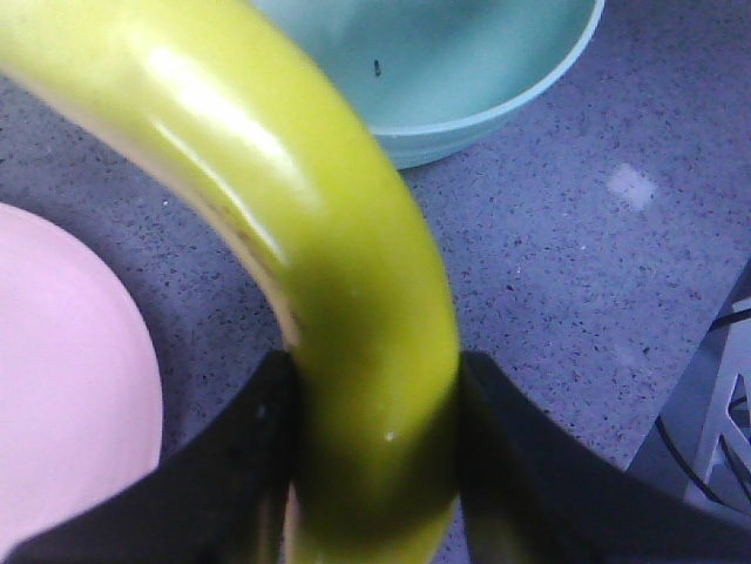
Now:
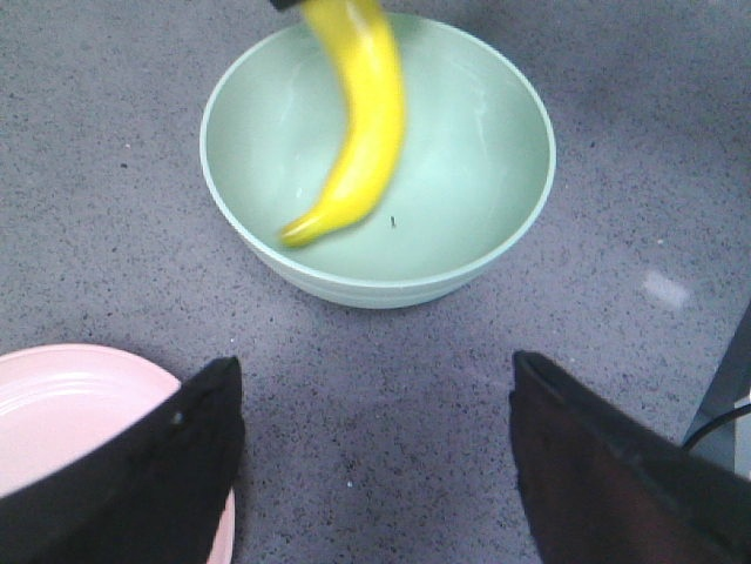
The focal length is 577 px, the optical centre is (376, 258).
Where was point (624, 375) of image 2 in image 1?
[642, 268]
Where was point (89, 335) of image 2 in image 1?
out of view
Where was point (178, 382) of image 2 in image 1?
[92, 251]
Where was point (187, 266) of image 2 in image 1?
hidden
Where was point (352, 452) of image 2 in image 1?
hidden
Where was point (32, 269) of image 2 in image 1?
out of view
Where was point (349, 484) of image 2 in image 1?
hidden
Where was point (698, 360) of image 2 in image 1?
[726, 254]
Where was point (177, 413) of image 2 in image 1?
on the gripper
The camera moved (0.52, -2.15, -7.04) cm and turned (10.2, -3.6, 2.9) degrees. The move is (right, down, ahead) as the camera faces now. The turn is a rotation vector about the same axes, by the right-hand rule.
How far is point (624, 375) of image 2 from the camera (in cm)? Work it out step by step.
In image 1: (642, 268)
Lens distortion: small
Without the rotation = (642, 268) rotated by (-10.2, 3.6, -2.9) degrees = (695, 359)
Shift in x = 695 - 624 = 71 px
Pixels from centre = 695 - 376 = 319 px
Depth = (focal length * move right - pixels from centre * move ahead) / shift = (577 * 0.52 - 319 * (-7.04)) / 71 = (300.04 - (-2245.76)) / 71 = 2545.8 / 71 = 35.9 cm
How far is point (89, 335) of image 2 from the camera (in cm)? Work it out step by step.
In image 1: out of view, so can't triangulate
Estimated depth ~ 34.8 cm
